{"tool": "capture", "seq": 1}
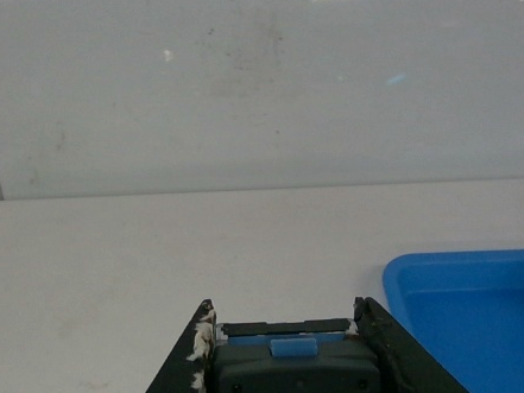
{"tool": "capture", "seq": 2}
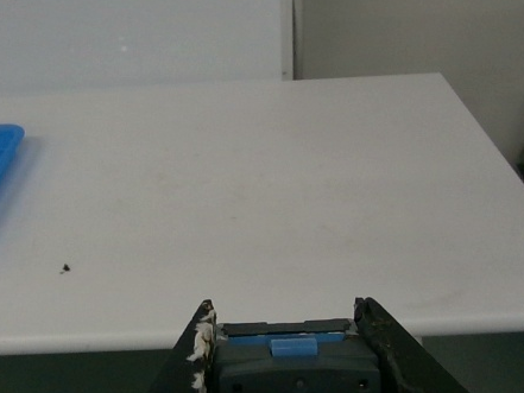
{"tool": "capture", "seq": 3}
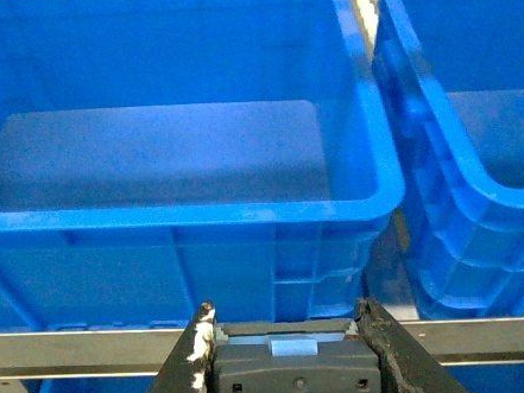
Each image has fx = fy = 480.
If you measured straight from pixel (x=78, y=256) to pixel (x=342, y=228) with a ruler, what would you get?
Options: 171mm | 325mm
171mm
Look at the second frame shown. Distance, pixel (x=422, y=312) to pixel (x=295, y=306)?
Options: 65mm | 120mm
120mm
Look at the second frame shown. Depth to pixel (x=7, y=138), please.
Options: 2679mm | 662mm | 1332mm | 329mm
662mm
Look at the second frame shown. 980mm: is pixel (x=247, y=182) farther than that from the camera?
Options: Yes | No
No
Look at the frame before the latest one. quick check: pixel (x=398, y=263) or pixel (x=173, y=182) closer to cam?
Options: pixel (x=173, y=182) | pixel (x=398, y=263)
pixel (x=398, y=263)
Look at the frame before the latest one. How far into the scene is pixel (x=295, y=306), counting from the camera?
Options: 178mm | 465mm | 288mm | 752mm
465mm
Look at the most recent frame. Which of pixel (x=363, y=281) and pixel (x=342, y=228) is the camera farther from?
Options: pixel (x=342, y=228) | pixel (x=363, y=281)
pixel (x=363, y=281)
